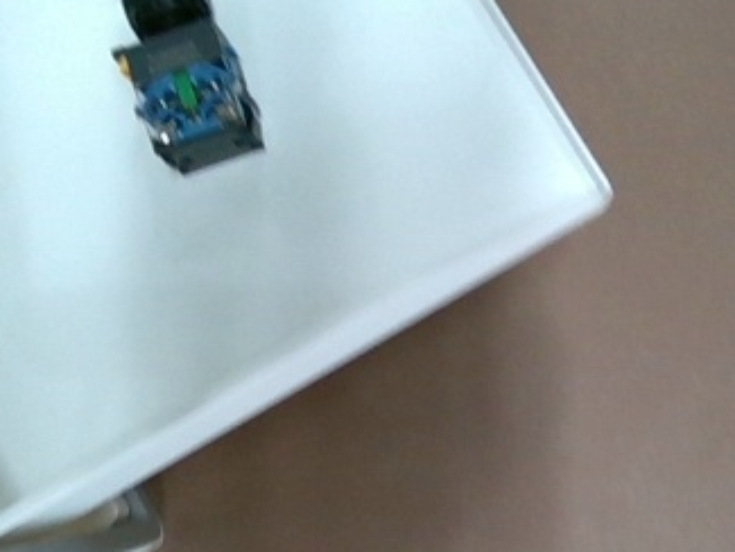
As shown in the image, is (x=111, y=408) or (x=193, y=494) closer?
(x=111, y=408)

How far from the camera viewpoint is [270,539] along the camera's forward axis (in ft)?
1.226

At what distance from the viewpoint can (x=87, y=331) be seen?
0.327 m

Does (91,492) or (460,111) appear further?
(460,111)

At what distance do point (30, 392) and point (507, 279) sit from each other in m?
0.194

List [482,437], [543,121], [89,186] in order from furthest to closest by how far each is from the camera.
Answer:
1. [482,437]
2. [89,186]
3. [543,121]

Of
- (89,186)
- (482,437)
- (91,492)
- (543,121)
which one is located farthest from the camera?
(482,437)

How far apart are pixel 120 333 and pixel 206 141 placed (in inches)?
3.01

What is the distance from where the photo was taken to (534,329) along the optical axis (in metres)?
0.369

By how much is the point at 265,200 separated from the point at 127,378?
0.266 feet

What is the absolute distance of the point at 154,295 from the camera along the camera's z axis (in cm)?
32.5

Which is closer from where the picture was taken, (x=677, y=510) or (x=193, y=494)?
(x=677, y=510)

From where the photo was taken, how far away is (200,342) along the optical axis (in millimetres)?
318

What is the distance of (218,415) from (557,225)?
0.431 ft

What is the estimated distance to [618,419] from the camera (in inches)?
13.99

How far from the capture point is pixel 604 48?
0.386 meters

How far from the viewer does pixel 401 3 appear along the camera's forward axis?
33.5 centimetres

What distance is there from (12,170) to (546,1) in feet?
0.760

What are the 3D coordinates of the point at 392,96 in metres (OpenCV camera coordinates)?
(0.010, -0.064, 0.327)

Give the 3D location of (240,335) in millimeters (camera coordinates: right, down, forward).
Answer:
(-45, 22, 316)

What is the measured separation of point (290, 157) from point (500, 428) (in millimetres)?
140

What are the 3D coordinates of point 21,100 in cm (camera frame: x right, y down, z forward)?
(-13.0, -6.5, 35.3)

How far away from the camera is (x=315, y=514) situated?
0.372 meters
